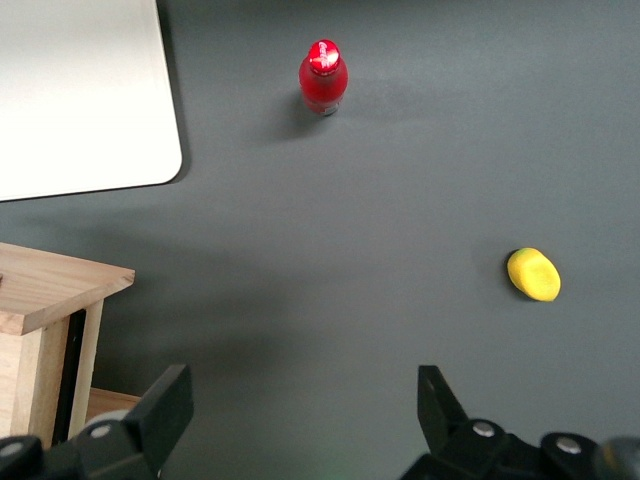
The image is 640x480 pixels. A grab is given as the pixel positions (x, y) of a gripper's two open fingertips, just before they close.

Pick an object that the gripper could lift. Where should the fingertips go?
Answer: [[506, 288], [548, 257]]

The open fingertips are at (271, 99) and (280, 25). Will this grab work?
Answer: No

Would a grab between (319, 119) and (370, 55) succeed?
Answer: No

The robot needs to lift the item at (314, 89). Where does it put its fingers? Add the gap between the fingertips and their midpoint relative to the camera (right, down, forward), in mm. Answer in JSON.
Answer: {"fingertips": [[294, 96], [352, 39]], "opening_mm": 77, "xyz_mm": [-1, -167, 371]}

